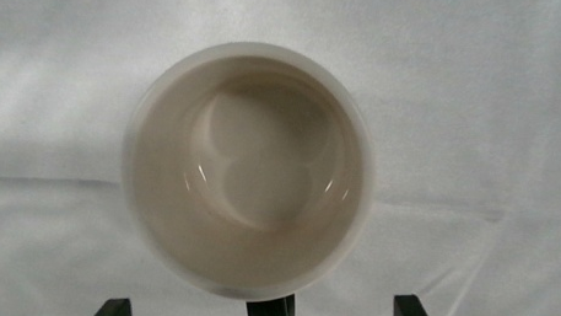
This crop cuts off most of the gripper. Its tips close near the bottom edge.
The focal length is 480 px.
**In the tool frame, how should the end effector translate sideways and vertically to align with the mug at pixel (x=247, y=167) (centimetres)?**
left 1.3 centimetres; up 3.3 centimetres

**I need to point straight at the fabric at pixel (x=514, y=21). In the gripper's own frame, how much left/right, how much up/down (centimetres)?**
right 12.7 centimetres; up 10.8 centimetres

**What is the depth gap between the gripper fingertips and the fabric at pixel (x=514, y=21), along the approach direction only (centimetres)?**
9.6 centimetres

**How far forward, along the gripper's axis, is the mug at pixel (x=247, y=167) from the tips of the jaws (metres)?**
0.081 metres

